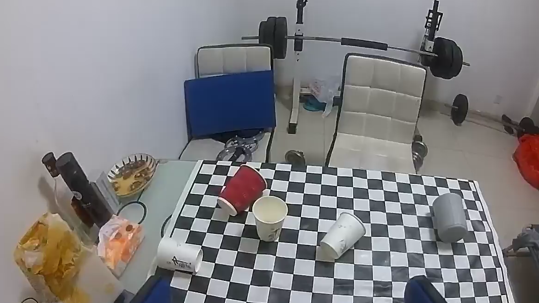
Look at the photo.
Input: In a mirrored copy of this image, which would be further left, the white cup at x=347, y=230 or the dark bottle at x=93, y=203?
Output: the white cup
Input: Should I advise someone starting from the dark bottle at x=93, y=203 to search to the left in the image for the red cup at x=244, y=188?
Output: no
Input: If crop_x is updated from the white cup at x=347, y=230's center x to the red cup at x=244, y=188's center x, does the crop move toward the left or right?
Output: left
